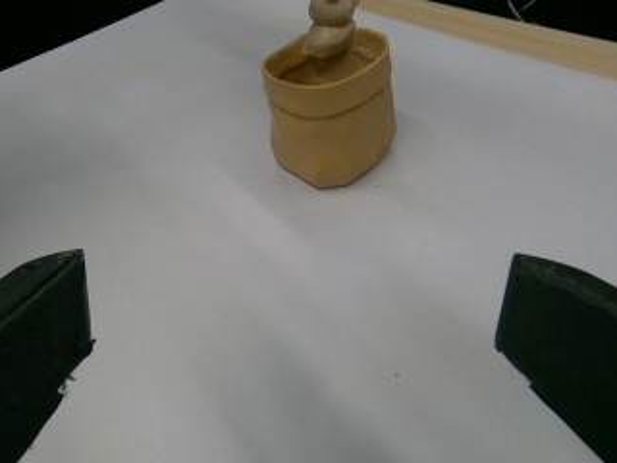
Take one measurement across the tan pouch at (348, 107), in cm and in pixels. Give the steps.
Actual size: about 7.3 cm
Edge pixels: (273, 116), (392, 102)
Apparent size = sqrt((392 - 273)^2 + (116 - 102)^2) = 120 px
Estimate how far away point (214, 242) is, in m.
0.267
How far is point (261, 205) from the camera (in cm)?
28.2
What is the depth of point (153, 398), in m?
0.207
